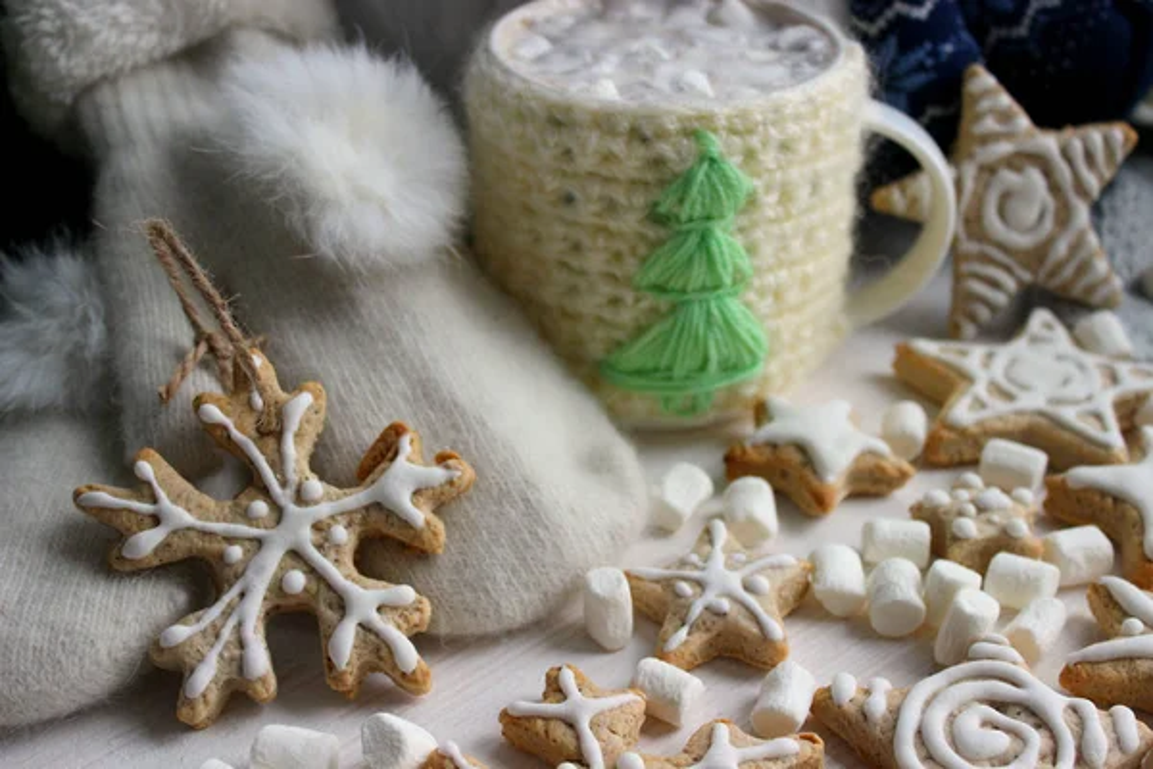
What's the minimum gripper opening that fits around the cream knit fabric seen at (x=608, y=197)? -> roughly 0.084 meters
what length is the mini marshmallow seen at (x=608, y=608) -> I'd guess 0.017 meters.
Is the white fur pom pom seen at (x=350, y=152)'s width under 0.041 meters? (yes/no) -> No
Depth estimate for the white fur pom pom seen at (x=350, y=152), please. -> About 0.424 meters from the camera.
How wide does the hand have to open to take the mini marshmallow seen at (x=608, y=608)? -> Close to 0.010 meters.
